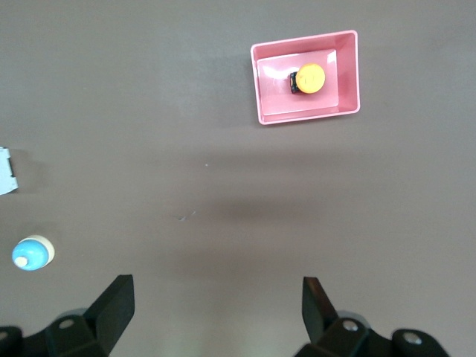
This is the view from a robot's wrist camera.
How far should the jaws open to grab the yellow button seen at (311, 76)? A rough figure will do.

My estimate is 4 cm.

